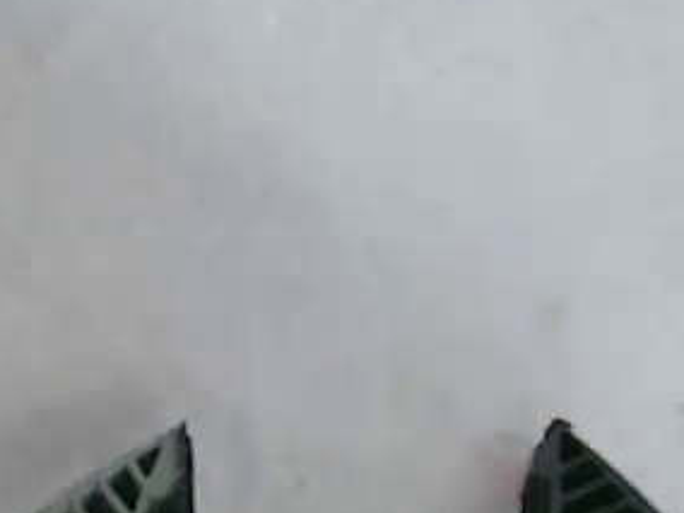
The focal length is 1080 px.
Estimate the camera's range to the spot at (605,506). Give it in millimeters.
Around 112mm.

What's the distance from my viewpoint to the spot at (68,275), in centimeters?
Close to 14.5cm.

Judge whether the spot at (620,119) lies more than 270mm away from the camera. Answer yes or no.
No

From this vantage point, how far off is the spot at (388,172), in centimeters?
About 16.2cm.

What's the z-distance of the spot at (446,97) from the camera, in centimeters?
16.7cm.

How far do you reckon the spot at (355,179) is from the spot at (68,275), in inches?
About 1.7in, straight-line.

